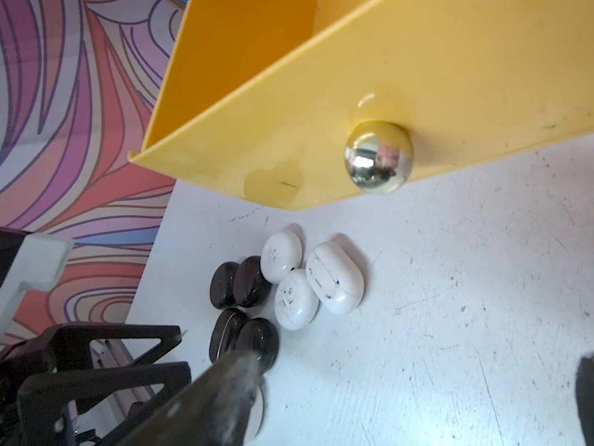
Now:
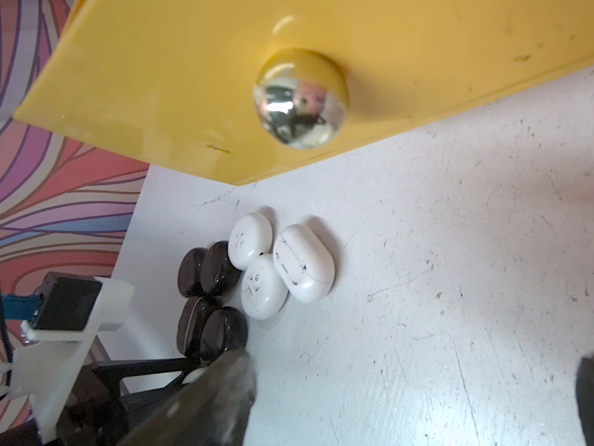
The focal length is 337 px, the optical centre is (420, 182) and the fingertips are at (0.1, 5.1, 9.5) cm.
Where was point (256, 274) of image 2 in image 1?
[289, 288]
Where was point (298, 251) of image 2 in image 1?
[331, 267]
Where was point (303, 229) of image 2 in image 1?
[334, 246]
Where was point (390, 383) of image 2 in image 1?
[418, 389]
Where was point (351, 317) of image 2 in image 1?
[380, 328]
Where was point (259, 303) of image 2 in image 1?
[293, 314]
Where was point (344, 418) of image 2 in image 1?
[375, 421]
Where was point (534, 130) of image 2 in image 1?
[548, 161]
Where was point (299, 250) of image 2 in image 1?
[332, 266]
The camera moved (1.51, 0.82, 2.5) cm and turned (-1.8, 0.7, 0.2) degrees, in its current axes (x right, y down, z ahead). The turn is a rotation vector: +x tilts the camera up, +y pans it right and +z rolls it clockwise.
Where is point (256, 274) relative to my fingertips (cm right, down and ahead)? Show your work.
Match in image 1: (289, 288)
Lens distortion: small
Corrected for the turn = (289, 288) rotated by (1.8, -0.7, -0.2) degrees = (286, 277)
Disparity in x = 286 − 256 = 30 px
Pixels from centre = 286 − 420 = -134 px
Depth = (focal length × move right − pixels from centre × move ahead) / disparity = (337 × 1.51 − (-134) × 2.5) / 30 = (508.87 − (-335)) / 30 = 843.87 / 30 = 28.1 cm
Right of the camera ≈ -13.7 cm
Down from the camera ≈ 7.1 cm
From the fingertips = (right, down, depth) − fingertips = (-13.7, 7.1, 28.1) − (0.1, 5.1, 9.5) = (-13.8, 2.0, 18.6) cm
Would closing now pinch that exact spot? no
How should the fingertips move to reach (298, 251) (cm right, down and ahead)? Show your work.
Match in image 1: (331, 267)
Lens distortion: small
Corrected for the turn = (331, 267) rotated by (1.8, -0.7, -0.2) degrees = (328, 256)
Disparity in x = 328 − 298 = 30 px
Pixels from centre = 328 − 420 = -92 px
Depth = (focal length × move right − pixels from centre × move ahead) / disparity = (337 × 1.51 − (-92) × 2.5) / 30 = (508.87 − (-230)) / 30 = 738.87 / 30 = 24.6 cm
Right of the camera ≈ -9.0 cm
Down from the camera ≈ 4.7 cm
From the fingertips = (right, down, depth) − fingertips = (-9.0, 4.7, 24.6) − (0.1, 5.1, 9.5) = (-9.1, -0.4, 15.1) cm
Would closing now pinch that exact spot? no
